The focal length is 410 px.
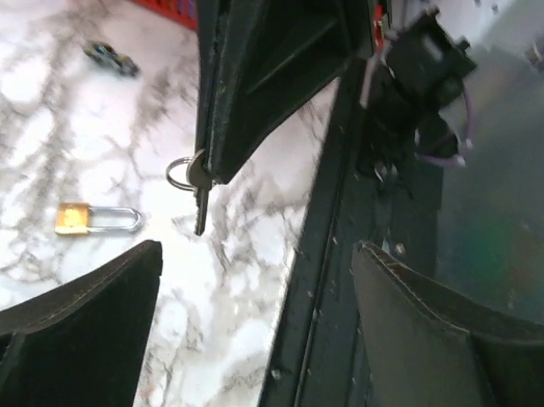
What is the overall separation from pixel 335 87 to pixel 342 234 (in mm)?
216

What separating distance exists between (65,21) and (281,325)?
435 mm

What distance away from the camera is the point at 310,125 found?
50.6 centimetres

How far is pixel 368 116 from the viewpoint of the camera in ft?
1.75

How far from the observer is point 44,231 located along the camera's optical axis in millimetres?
369

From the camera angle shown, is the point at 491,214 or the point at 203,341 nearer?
the point at 203,341

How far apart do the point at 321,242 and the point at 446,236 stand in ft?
0.52

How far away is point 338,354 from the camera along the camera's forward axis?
1.266ft

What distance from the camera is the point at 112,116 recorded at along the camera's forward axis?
0.44 m

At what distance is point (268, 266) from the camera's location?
1.339ft

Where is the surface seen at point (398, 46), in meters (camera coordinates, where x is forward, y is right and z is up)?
(0.435, 0.137, 0.170)

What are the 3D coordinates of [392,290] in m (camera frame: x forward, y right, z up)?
(0.101, 0.030, -0.021)

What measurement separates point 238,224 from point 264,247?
3.6 cm

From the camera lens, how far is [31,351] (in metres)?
0.07

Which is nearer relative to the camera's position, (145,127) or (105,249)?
(105,249)

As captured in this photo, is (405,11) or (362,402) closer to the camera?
(362,402)

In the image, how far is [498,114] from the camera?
0.60m

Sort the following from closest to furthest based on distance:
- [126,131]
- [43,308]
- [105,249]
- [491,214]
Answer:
[43,308] < [105,249] < [126,131] < [491,214]

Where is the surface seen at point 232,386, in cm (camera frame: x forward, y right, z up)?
(35.0, -3.4, -15.7)

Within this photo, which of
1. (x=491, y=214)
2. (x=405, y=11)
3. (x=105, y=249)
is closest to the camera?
(x=105, y=249)

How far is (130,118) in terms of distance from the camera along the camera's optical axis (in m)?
0.45

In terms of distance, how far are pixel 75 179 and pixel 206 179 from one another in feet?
0.93

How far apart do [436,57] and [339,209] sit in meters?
0.19
